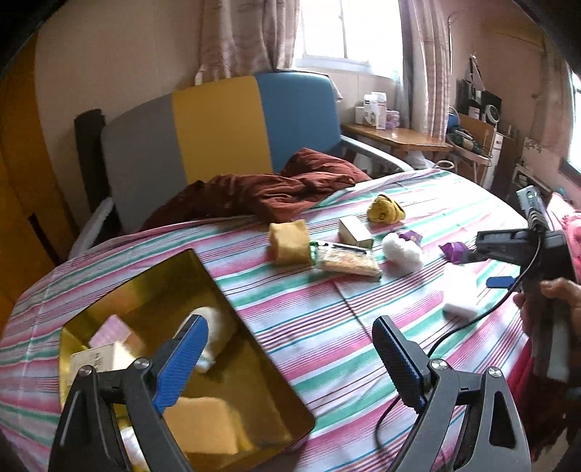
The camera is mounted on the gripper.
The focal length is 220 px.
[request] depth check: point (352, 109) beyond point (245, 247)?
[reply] Yes
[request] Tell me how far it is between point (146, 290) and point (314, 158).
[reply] 63.9 centimetres
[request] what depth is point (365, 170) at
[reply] 151.5 centimetres
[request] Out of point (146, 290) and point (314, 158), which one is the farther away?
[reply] Point (314, 158)
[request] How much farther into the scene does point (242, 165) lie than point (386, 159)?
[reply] 13.1 centimetres
